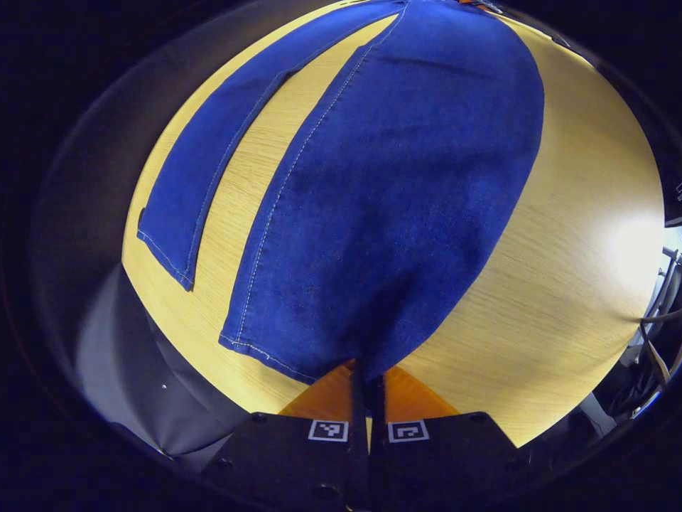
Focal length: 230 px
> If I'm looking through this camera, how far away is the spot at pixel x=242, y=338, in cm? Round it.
Approx. 16 cm.
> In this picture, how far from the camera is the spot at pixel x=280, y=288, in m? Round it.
Approx. 0.15 m.
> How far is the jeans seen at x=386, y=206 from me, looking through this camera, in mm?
Approx. 124 mm.
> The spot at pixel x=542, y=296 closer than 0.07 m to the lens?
Nope.
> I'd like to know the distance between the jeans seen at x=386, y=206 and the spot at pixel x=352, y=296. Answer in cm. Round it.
Approx. 6 cm.
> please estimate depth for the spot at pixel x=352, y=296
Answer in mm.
Approx. 132 mm.
